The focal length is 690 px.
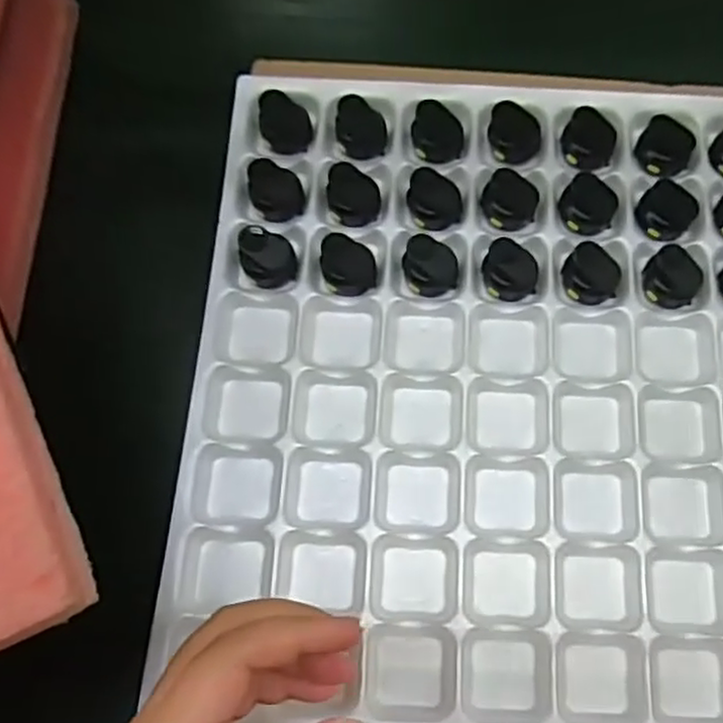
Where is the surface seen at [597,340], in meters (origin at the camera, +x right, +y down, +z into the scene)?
(0.129, -0.011, 0.368)

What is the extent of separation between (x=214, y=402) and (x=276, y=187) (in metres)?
0.125

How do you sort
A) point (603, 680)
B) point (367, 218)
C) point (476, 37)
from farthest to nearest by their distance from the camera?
point (476, 37) > point (367, 218) > point (603, 680)

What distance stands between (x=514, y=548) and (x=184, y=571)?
15.9cm

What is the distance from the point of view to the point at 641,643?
29.9 centimetres

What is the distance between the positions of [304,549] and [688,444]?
8.10 inches

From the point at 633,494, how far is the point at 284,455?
177 mm

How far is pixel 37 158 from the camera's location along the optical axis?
16.31 inches

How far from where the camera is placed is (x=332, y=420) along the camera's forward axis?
14.60 inches

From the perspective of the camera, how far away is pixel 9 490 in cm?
22.2

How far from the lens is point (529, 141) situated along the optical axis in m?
0.401

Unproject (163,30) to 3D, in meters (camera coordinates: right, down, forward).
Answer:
(-0.285, -0.479, 1.109)

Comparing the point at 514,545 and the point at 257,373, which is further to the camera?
the point at 257,373

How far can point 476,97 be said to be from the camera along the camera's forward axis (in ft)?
1.364

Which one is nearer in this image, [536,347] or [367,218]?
[536,347]

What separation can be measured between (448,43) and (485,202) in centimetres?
55.5

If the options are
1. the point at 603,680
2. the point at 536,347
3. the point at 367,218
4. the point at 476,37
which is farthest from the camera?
the point at 476,37

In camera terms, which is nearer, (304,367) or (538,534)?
(538,534)

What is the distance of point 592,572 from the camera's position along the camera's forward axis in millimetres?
321

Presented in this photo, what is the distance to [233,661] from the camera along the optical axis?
8.46 inches

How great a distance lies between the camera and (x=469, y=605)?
31.7cm

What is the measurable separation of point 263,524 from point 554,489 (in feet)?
0.478

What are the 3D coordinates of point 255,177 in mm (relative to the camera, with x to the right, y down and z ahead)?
(-55, -98, 396)
